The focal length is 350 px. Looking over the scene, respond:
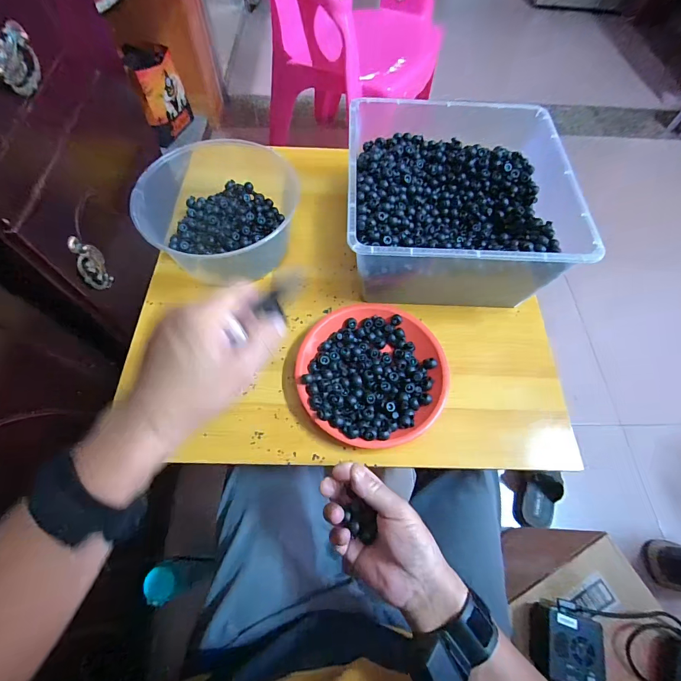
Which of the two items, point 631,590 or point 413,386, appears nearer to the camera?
point 413,386

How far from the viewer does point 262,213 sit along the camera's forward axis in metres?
0.564

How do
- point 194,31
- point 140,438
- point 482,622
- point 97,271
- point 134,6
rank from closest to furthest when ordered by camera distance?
point 140,438 → point 482,622 → point 97,271 → point 134,6 → point 194,31

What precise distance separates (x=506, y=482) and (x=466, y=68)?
7.024ft

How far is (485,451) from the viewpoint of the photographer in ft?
1.533

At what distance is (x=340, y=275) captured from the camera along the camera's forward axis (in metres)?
0.556

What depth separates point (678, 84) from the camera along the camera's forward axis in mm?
1374

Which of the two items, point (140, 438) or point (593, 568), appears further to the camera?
point (593, 568)

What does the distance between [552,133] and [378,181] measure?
24.8 cm

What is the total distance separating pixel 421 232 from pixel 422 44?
0.884 m

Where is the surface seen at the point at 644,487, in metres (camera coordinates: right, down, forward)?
(0.773, 0.374, 0.892)

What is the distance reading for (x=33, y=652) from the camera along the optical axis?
0.235 metres

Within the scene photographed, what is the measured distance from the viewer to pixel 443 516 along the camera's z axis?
53.5 centimetres

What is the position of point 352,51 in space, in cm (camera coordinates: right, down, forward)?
(2.6, -66.1, 80.2)

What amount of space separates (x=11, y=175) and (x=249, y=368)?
0.323 m

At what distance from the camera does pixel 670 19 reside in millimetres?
1391

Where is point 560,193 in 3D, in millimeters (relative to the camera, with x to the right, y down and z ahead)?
(294, -196, 469)

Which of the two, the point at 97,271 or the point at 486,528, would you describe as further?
the point at 486,528

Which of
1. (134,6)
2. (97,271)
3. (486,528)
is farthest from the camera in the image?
(134,6)

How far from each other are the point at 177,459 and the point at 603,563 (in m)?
0.644

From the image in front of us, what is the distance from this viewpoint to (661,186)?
1.576m

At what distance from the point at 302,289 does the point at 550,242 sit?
35.4 cm

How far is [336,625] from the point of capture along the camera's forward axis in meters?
0.385
